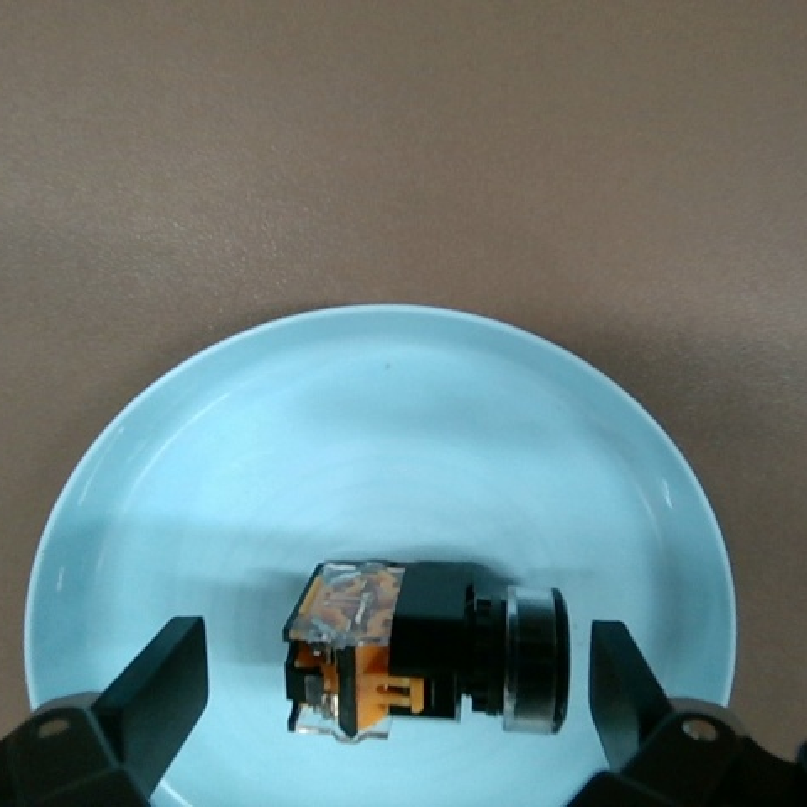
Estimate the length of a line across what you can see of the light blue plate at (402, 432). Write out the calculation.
Actual size ≈ 17.5 cm
Edge pixels: (37, 556), (725, 556)
Size in pixels = 725 - 37 = 688 px
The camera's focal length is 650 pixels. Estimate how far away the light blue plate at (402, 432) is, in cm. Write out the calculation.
Depth = focal length × actual size / size in pixels = 650 × 17.5 / 688 = 16.5 cm
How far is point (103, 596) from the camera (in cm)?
17.2
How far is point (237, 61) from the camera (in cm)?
16.3
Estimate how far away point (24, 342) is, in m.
0.170
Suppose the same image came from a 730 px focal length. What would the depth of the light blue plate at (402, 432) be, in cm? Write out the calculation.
Depth = focal length × actual size / size in pixels = 730 × 17.5 / 688 = 18.6 cm
